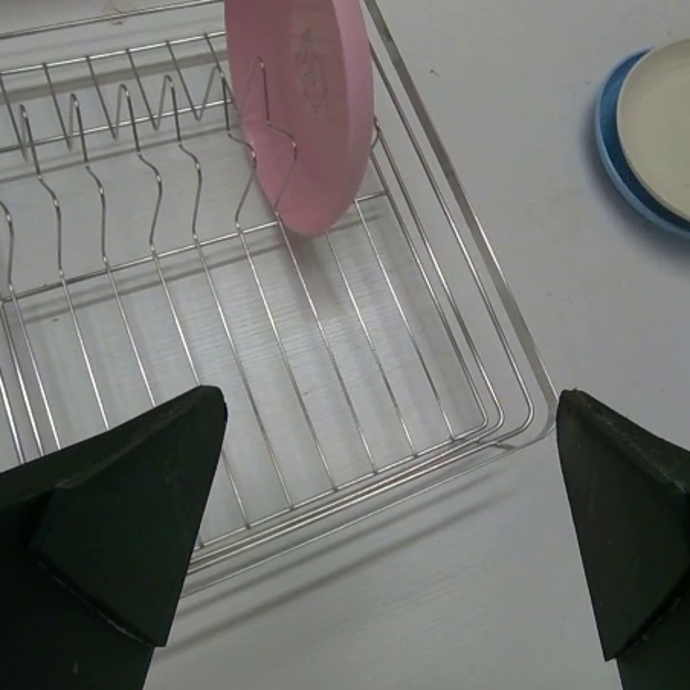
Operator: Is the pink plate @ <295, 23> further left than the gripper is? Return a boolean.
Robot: True
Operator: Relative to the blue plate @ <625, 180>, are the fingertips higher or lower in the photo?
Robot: The fingertips are lower in the photo.
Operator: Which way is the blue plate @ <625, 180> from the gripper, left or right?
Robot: For the blue plate @ <625, 180>, it's right.
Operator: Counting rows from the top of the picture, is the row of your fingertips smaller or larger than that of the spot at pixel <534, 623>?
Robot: The row number is smaller for the fingertips.
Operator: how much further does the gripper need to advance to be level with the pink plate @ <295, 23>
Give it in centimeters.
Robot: 29.2 cm ahead.
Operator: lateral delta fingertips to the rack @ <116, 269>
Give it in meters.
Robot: 0.202 m left, roughly.
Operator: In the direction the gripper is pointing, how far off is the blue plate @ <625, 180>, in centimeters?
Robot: Approx. 34.5 cm.
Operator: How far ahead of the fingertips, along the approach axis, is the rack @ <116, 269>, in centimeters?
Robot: Roughly 21.9 cm.
